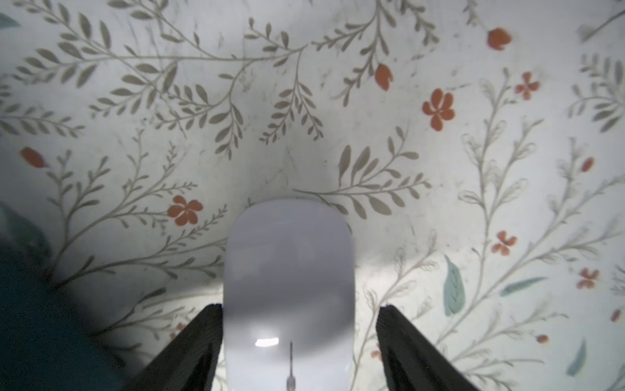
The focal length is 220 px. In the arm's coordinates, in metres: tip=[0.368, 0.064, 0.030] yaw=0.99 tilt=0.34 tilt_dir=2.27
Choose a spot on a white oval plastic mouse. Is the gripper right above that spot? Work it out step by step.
White oval plastic mouse: at (304, 289)
Going straight down, the gripper lands at: (305, 316)
Gap right in the picture ~ 0.000 m
Gap up in the picture ~ 0.014 m
Picture right, in the arm's axes = (cos(yaw), sin(yaw)) = (cos(0.99), sin(0.99)) = (0.549, 0.836)
Picture up, in the arm's axes = (-sin(yaw), cos(yaw)) = (-0.836, 0.549)
Move = gap right * picture right + gap up * picture up = 0.000 * (0.549, 0.836) + 0.014 * (-0.836, 0.549) = (-0.012, 0.008) m
Target = tip + move = (0.368, 0.064) + (-0.012, 0.008) = (0.356, 0.072) m
Length of the move = sqrt((-0.012)**2 + 0.008**2) = 0.014 m
Lined up (within 0.02 m)? 0.014 < 0.02, so yes
